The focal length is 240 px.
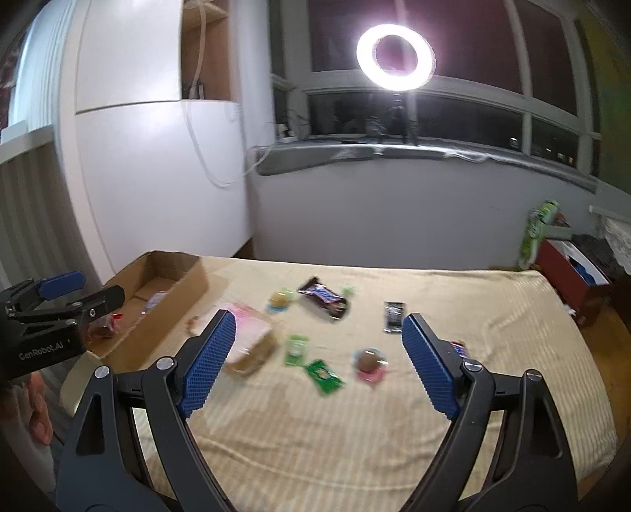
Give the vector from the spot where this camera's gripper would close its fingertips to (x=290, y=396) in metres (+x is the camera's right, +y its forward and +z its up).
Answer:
(-0.028, 0.094, -0.119)

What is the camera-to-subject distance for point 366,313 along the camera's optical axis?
1.091ft

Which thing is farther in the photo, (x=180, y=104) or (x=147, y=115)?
(x=180, y=104)

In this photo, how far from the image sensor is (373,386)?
22.6 cm

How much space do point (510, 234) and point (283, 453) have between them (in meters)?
0.980

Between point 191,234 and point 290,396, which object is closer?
point 290,396

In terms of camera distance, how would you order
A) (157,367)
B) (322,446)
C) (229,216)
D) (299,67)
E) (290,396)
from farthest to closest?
1. (299,67)
2. (229,216)
3. (290,396)
4. (322,446)
5. (157,367)

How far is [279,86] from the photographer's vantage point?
3.493 feet

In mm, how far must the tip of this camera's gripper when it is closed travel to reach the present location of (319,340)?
184

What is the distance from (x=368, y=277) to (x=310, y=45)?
1.516 m

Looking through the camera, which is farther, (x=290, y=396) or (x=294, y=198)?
(x=294, y=198)

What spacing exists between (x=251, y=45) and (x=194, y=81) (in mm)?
274

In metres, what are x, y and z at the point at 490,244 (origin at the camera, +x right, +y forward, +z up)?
(0.666, 0.753, 0.016)

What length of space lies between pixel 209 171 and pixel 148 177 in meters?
0.233

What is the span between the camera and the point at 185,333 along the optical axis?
0.305 meters

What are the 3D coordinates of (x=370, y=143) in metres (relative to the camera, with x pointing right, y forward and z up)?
(0.185, 0.750, 0.355)

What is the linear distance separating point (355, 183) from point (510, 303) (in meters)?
0.598

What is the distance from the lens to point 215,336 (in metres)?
0.088

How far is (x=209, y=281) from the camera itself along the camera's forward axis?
42.7 cm

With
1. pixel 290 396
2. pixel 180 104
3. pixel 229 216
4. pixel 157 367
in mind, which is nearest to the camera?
pixel 157 367

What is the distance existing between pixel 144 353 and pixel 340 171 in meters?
0.723

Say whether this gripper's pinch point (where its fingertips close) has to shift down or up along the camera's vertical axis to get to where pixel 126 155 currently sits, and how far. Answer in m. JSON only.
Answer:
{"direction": "up", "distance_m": 0.220}

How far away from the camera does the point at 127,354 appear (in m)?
0.219

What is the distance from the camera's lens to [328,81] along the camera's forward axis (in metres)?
1.223

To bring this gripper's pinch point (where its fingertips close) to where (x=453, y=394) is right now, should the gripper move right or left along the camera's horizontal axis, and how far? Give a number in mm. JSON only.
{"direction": "right", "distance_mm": 42}

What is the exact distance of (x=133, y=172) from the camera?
370 mm

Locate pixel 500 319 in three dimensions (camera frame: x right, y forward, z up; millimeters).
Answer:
(275, 274, -104)
